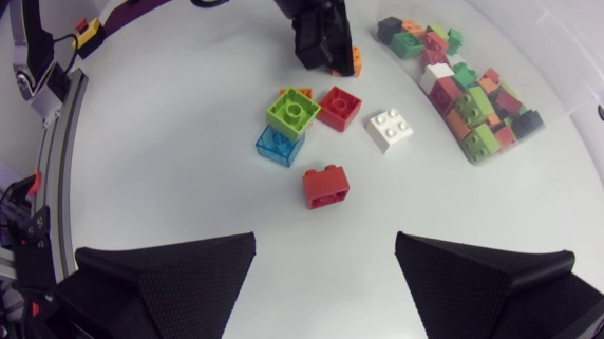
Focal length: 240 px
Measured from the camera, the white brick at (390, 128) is 21.4 cm away.
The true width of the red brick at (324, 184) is 3.3 cm.
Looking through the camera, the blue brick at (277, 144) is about 19.8 cm away.
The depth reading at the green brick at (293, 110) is 19.1 cm.
